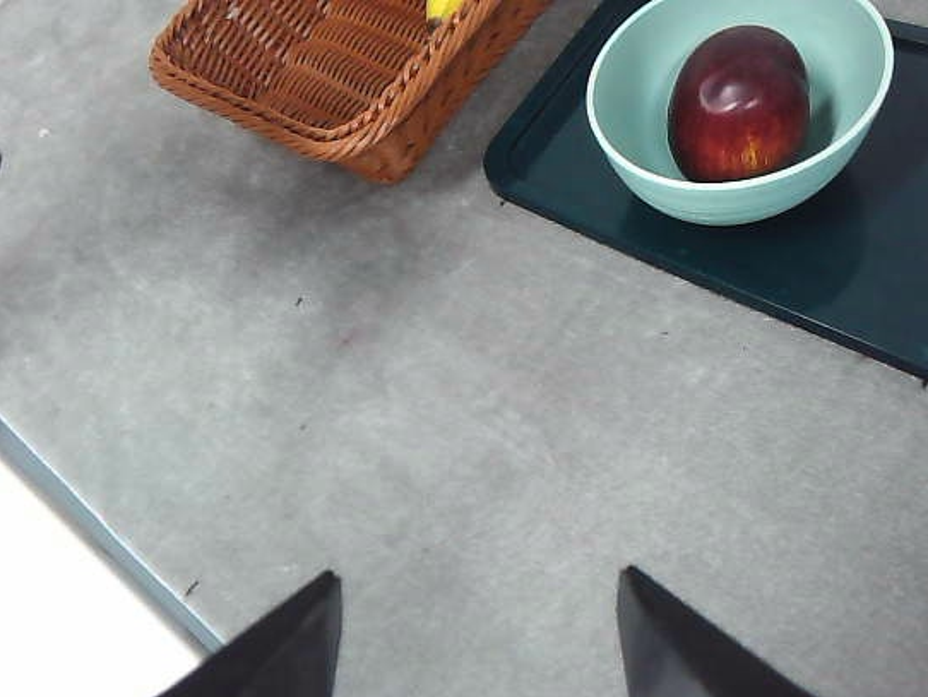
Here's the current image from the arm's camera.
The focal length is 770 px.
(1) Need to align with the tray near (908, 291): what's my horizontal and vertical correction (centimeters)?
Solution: 18 right, then 0 up
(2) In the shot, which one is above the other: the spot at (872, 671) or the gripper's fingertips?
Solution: the gripper's fingertips
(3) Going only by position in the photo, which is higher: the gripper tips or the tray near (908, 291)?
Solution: the tray near (908, 291)
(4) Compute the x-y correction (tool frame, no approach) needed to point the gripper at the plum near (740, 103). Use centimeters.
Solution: 11 right, then 7 up
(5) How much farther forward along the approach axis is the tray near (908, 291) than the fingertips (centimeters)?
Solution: 21
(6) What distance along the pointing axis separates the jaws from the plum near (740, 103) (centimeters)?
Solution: 24
